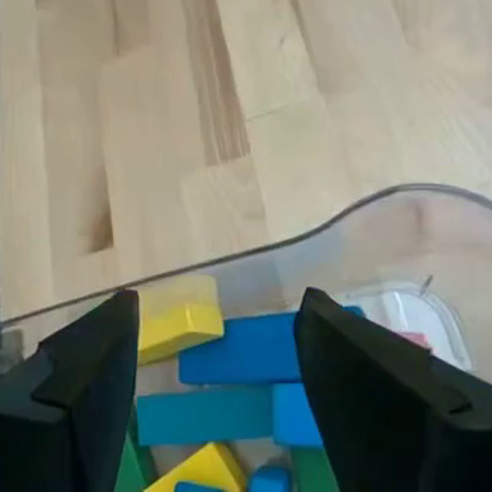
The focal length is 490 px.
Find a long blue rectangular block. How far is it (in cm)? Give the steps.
Pixel: (209, 415)
Edges: (202, 389), (207, 442)
Size in pixels = √((207 − 202)² + (442 − 389)²) = 53 px
Real size ≈ 2.4 cm
Distance = focal length × real size ÷ size in pixels = 490 × 2.4 ÷ 53 = 22.2 cm
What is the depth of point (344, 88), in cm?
26.7
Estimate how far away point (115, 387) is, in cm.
7.8
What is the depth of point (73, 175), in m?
0.33
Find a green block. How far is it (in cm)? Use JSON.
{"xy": [310, 459], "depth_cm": 21.0}
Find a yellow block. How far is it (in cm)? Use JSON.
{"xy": [212, 470], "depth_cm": 22.4}
